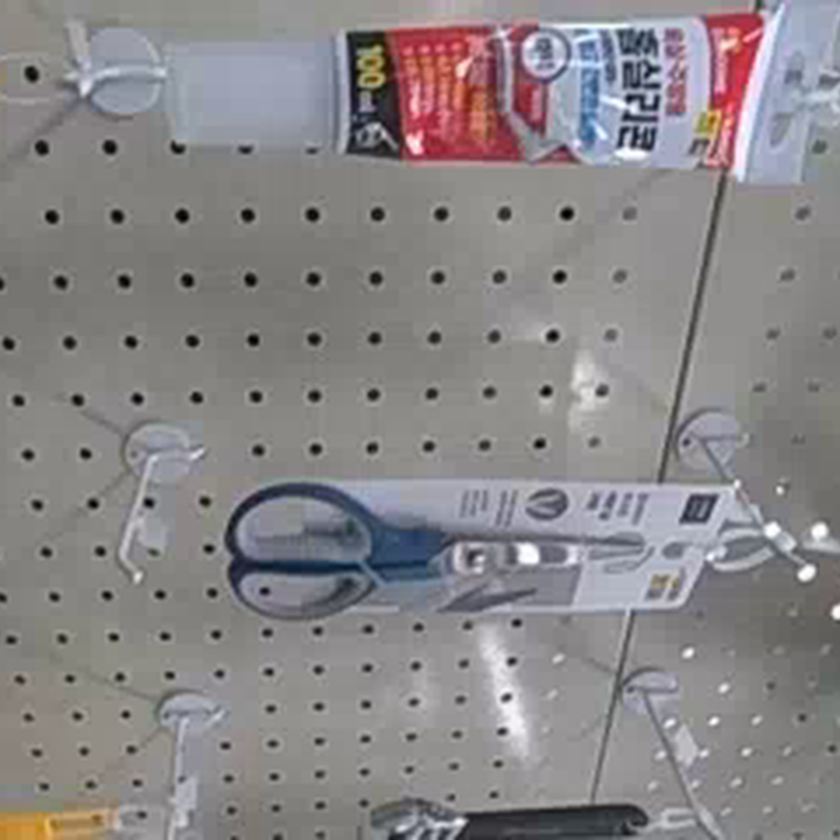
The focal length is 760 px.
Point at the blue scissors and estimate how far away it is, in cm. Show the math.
Location: (351, 554)
Edges: (229, 551), (579, 551)
Apparent size = 579 - 229 = 350 px
Actual size: about 14.5 cm
Distance from the camera = focal length * actual size / apparent size = 760 * 14.5 / 350 = 31.5 cm
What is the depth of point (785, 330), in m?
0.373
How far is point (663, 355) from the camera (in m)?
0.376
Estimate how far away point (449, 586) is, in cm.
32.6
